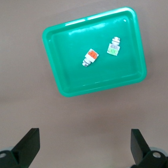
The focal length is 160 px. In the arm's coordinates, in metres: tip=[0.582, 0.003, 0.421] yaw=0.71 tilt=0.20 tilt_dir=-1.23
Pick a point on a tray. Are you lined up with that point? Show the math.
Tray: pixel (70, 48)
Spot straight below the gripper: (100, 59)
Offset right in the picture ≈ -0.114 m
Offset up in the picture ≈ 0.044 m
Picture right, in the arm's axes = (cos(yaw), sin(yaw)) = (cos(0.71), sin(0.71)) = (0.758, 0.652)
Picture up, in the arm's axes = (-sin(yaw), cos(yaw)) = (-0.652, 0.758)
Move = offset right * picture right + offset up * picture up = -0.114 * (0.758, 0.652) + 0.044 * (-0.652, 0.758) = (-0.115, -0.041) m
New position = tip + move = (0.582, 0.003) + (-0.115, -0.041) = (0.467, -0.038) m
Distance to move = sqrt((-0.115)^2 + (-0.041)^2) = 0.122 m
Lined up (within 0.02 m)? 0.122 >= 0.02, so no
